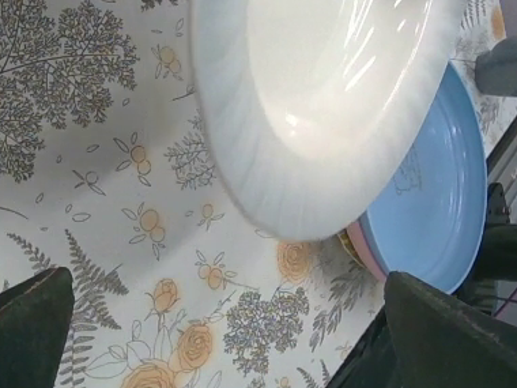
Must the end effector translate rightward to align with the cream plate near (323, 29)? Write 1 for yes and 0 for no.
1
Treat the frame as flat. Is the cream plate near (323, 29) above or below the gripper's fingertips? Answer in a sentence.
The cream plate near (323, 29) appears above the gripper's fingertips in the frame.
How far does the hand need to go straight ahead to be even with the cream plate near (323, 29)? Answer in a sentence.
Ignoring sideways offset, the cream plate near (323, 29) is ahead of the fingertips along the gripper's axis by 0.100 m.
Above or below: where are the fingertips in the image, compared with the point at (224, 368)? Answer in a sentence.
In the image, the fingertips are above the point at (224, 368).
